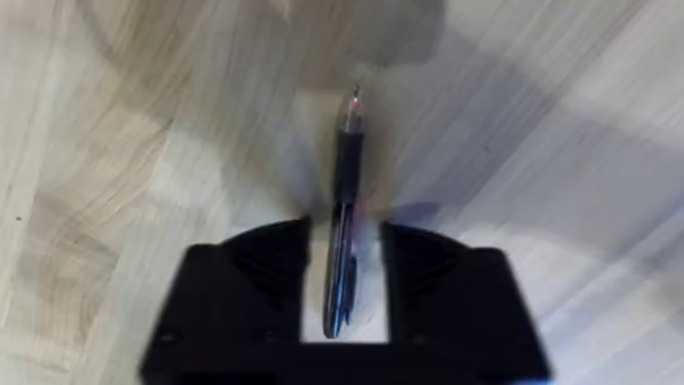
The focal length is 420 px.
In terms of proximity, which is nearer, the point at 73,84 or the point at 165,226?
the point at 73,84

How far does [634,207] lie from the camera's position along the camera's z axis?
0.201 metres

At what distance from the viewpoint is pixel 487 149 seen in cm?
18.6

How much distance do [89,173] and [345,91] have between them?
4.92 inches

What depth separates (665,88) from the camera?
0.170 m

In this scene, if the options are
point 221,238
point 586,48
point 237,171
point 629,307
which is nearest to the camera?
point 586,48

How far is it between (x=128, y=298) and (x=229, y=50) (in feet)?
0.518

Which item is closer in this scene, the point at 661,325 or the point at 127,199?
the point at 127,199

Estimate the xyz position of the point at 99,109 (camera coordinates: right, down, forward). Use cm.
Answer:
(-10.3, -3.5, 17.7)

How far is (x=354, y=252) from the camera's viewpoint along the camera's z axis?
0.732 feet

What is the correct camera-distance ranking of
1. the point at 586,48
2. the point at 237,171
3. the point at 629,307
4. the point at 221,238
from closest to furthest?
the point at 586,48
the point at 237,171
the point at 221,238
the point at 629,307

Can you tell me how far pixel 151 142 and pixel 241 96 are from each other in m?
0.047

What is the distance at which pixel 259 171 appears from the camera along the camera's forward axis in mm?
193

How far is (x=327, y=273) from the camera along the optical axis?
225 mm

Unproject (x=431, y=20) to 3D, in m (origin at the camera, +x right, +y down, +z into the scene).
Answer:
(0.033, -0.065, 0.157)

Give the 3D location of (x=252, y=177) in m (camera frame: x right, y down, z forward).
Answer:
(-0.041, -0.007, 0.194)

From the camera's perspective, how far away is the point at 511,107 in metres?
0.175

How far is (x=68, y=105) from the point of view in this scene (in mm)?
176

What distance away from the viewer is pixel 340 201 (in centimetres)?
19.3

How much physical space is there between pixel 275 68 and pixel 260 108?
19mm

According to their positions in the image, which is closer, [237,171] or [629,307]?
[237,171]

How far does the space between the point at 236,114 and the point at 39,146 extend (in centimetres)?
9.2

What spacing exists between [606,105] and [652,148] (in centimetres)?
3.3
